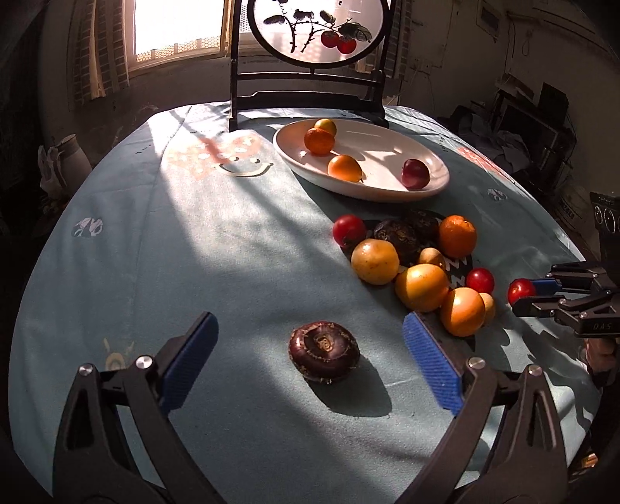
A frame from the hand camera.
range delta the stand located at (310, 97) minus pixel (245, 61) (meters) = -0.328
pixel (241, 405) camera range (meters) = 0.112
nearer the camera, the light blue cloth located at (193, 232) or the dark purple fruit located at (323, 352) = dark purple fruit
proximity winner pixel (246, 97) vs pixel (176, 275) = pixel (176, 275)
